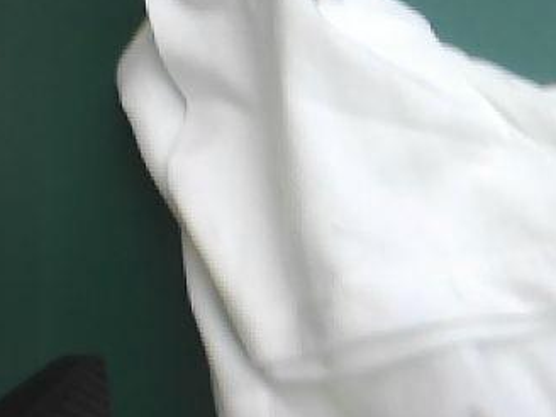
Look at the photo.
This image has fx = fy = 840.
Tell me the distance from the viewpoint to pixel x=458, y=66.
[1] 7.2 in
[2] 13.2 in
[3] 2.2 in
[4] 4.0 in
[2] 13.2 in
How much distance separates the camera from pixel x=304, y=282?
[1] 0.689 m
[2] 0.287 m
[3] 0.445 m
[2] 0.287 m
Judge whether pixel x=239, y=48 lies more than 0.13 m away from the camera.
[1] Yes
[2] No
[1] Yes
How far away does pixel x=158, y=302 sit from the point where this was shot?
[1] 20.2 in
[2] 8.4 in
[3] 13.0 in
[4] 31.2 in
[3] 13.0 in
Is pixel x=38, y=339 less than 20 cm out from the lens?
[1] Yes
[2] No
[2] No
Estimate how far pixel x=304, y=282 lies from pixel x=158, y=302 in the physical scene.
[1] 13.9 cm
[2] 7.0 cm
[2] 7.0 cm
